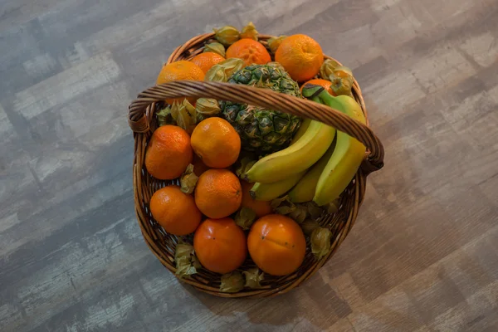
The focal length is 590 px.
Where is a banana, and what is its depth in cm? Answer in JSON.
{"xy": [341, 153], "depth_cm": 81.9}
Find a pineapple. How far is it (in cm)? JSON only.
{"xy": [260, 118], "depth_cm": 82.8}
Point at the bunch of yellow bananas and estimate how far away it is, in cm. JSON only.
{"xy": [312, 158], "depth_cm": 82.4}
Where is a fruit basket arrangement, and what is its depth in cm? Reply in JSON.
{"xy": [251, 160], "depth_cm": 88.1}
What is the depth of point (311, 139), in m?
0.822
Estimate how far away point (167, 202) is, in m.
0.842
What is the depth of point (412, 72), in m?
1.124
